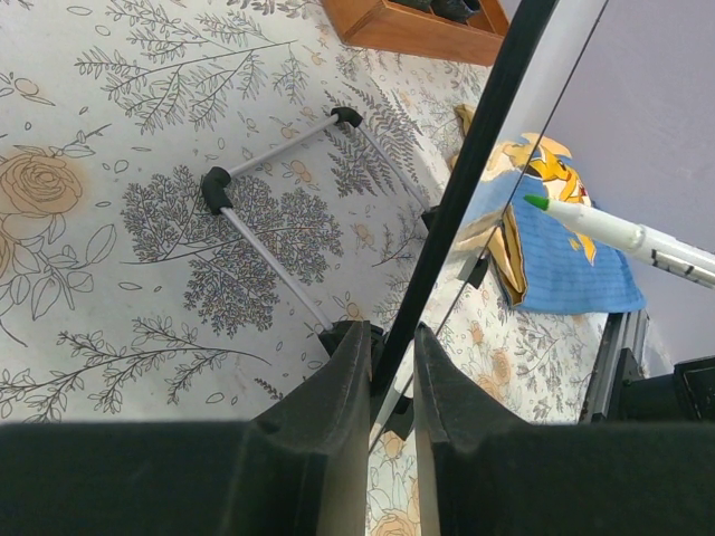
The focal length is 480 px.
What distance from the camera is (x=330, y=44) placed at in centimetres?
38.6

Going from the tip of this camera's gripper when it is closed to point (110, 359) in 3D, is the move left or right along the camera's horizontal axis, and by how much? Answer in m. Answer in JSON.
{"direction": "left", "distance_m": 0.106}

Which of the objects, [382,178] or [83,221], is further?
[382,178]

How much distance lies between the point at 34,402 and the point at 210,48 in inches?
8.40

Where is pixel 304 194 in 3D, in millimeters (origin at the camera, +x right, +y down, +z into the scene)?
(-32, -45, 303)

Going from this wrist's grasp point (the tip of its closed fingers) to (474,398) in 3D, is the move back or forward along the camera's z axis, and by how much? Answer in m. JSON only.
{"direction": "back", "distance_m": 0.062}

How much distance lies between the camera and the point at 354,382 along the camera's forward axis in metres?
0.096

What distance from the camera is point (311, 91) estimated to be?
0.346m

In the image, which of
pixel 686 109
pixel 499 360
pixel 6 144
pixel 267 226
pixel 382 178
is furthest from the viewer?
pixel 686 109

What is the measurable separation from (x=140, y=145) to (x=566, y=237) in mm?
535

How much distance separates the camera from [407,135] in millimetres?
422

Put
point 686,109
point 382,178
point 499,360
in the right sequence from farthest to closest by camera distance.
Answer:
point 686,109 > point 499,360 > point 382,178

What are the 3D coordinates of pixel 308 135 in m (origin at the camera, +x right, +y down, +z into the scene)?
(-0.031, -0.088, 0.324)

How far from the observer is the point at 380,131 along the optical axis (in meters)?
0.393

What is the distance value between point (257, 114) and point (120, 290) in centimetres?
14.4

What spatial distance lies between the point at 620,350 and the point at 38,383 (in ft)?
2.110

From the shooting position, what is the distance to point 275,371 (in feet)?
0.792

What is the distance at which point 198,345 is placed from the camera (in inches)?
8.61

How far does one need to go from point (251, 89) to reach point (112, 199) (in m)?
0.125

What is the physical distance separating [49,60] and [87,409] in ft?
0.496

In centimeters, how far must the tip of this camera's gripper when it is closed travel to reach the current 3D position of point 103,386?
11.6

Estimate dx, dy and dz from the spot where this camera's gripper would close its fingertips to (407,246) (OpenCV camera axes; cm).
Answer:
(2.6, -3.7, 21.1)

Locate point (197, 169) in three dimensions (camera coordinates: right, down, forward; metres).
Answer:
(-0.081, -0.050, 0.253)

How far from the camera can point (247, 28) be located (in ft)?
1.058

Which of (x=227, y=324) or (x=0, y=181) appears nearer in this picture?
(x=0, y=181)

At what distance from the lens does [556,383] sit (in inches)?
17.94

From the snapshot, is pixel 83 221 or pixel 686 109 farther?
pixel 686 109
